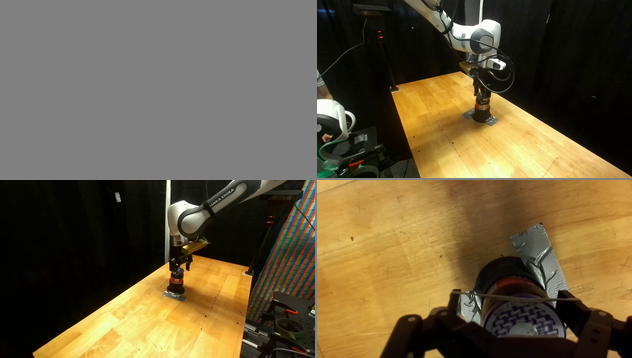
distance from camera to pixel (578, 229)	257 millimeters
camera range to pixel (558, 273)	271 millimeters
pixel (535, 231) depth value	262 millimeters
pixel (535, 231)–pixel (465, 273) distance	121 millimeters
depth at pixel (383, 317)	308 millimeters
